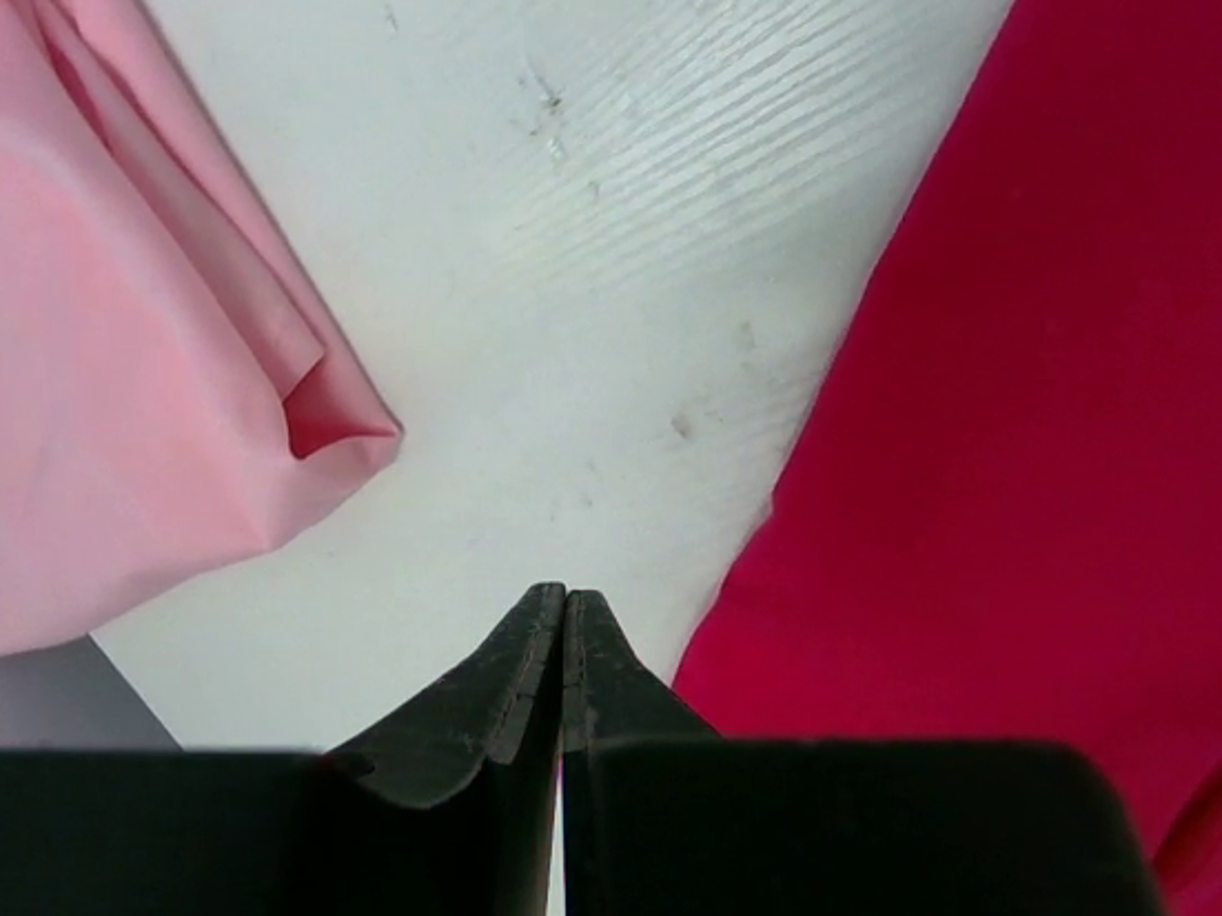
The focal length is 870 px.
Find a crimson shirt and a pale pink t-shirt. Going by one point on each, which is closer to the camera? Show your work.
Crimson shirt: at (1050, 402), depth ≈ 19.2 cm
Pale pink t-shirt: at (78, 336), depth ≈ 25.7 cm
Comparison: 19.2 < 25.7
Answer: crimson shirt
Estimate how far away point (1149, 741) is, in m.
0.218
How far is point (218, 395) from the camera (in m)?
0.227
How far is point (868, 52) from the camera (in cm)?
17.7
